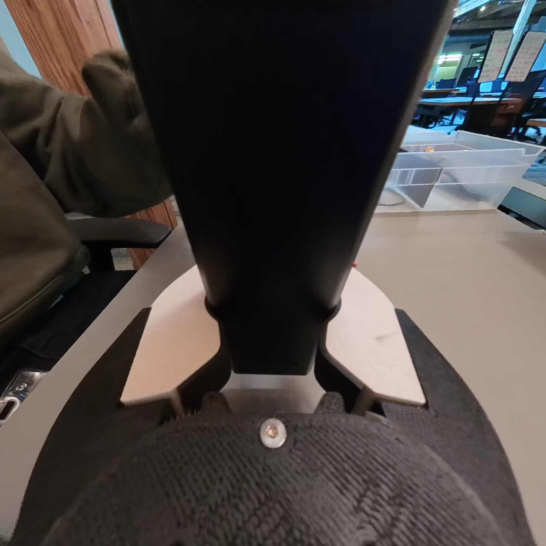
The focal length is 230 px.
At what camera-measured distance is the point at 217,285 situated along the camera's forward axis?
0.076 m

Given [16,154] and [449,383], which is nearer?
[449,383]

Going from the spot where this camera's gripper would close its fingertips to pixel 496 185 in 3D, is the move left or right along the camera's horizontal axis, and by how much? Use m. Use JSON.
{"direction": "right", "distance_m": 0.376}

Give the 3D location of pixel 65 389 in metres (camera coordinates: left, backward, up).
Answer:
(0.163, -0.180, -0.091)

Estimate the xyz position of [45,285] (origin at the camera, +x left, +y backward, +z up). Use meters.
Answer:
(0.268, -0.270, -0.015)

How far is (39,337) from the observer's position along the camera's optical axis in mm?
255

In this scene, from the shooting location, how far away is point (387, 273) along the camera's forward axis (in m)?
0.282

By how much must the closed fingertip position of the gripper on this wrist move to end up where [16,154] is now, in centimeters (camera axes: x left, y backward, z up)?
(29.3, -11.7, 12.8)

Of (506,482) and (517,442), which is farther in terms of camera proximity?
(517,442)

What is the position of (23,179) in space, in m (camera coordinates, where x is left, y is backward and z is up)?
(0.287, -0.263, 0.108)

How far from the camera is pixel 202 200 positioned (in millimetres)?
54

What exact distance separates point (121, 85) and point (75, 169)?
0.432 feet

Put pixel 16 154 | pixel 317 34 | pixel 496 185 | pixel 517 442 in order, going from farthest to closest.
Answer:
1. pixel 496 185
2. pixel 16 154
3. pixel 517 442
4. pixel 317 34

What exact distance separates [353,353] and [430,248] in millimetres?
327

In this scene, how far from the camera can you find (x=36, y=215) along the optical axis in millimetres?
269

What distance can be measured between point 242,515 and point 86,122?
380 mm

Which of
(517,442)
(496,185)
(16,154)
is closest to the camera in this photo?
(517,442)

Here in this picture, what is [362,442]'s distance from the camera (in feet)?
0.159

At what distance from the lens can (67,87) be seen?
2.115 ft

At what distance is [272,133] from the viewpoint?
0.044m

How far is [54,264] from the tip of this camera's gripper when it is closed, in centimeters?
30.3

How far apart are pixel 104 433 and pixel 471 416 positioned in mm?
89

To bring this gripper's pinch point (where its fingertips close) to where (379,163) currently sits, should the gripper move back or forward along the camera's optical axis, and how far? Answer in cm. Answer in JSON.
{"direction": "back", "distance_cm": 9.7}

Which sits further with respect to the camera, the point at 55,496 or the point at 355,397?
the point at 355,397

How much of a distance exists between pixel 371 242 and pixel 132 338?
337mm

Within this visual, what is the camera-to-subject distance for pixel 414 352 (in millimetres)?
72

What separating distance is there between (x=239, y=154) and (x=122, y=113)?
296 millimetres
